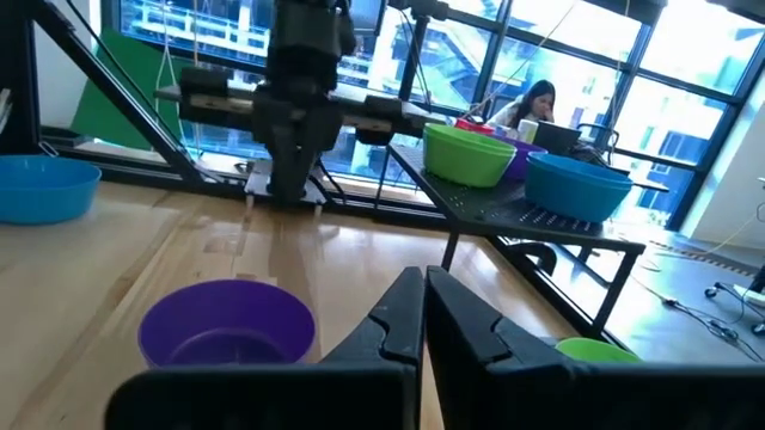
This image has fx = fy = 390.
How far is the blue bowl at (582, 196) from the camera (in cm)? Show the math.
Real size ≈ 5.2 cm
Opposite edges: (571, 217), (580, 171)
Size in pixels = sqrt((580 - 571)^2 + (217 - 171)^2) = 47 px
Distance = focal length * real size / size in pixels = 390 * 5.2 / 47 = 43.1 cm
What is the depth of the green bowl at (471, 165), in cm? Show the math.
Real size ≈ 9.9 cm
Opposite edges: (424, 153), (505, 169)
Size in pixels = sqrt((505 - 424)^2 + (169 - 153)^2) = 83 px
Distance = focal length * real size / size in pixels = 390 * 9.9 / 83 = 46.5 cm
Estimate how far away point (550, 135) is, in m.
2.42
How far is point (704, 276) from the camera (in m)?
3.71
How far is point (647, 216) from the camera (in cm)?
455.2
